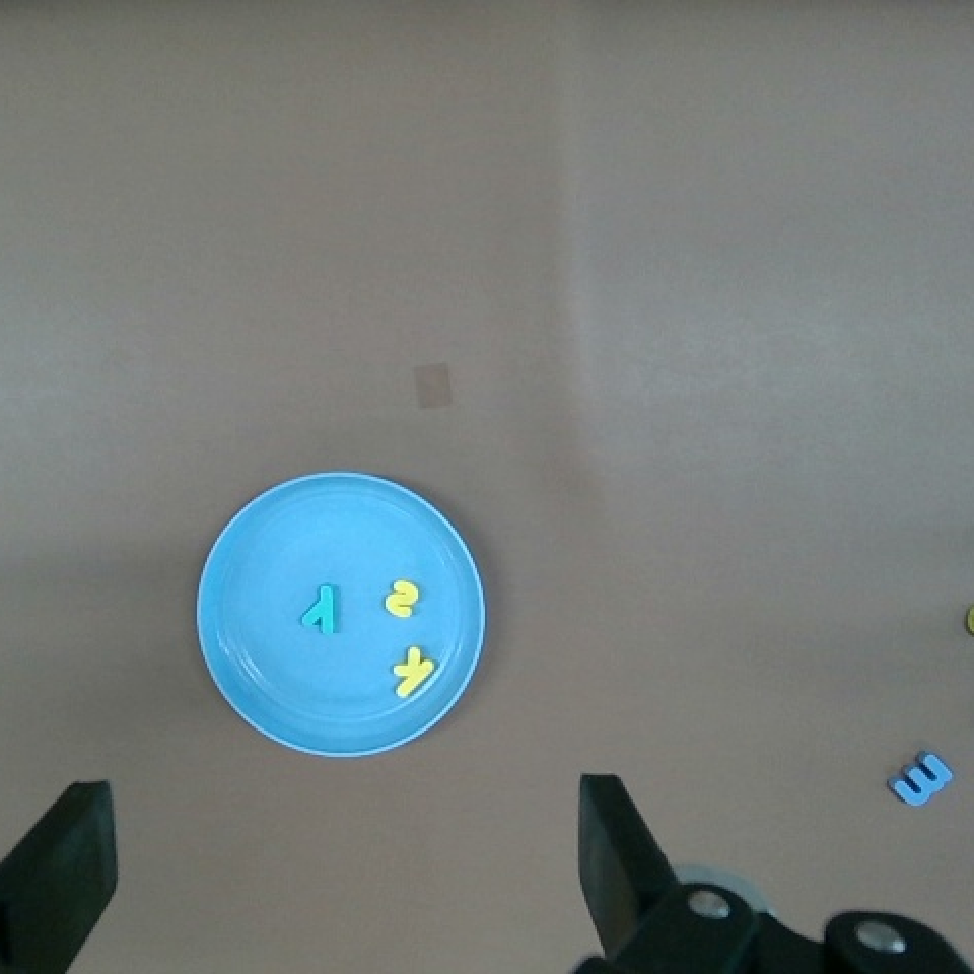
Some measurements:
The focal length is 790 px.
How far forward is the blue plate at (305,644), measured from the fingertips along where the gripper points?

Around 39.1 centimeters.

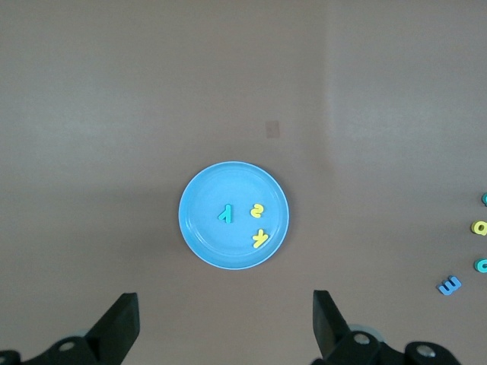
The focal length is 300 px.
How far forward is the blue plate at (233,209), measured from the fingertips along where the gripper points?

Around 38.2 centimeters.

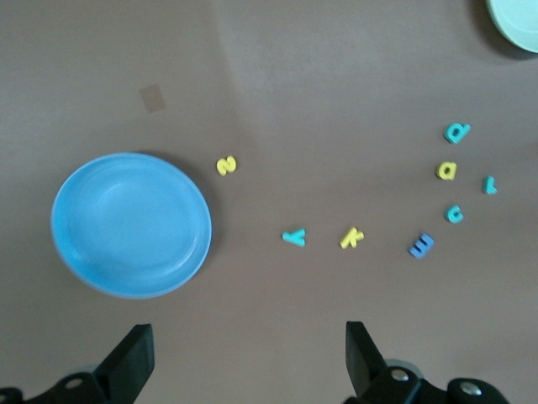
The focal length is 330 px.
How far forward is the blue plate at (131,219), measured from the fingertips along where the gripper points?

Around 27.4 centimeters.

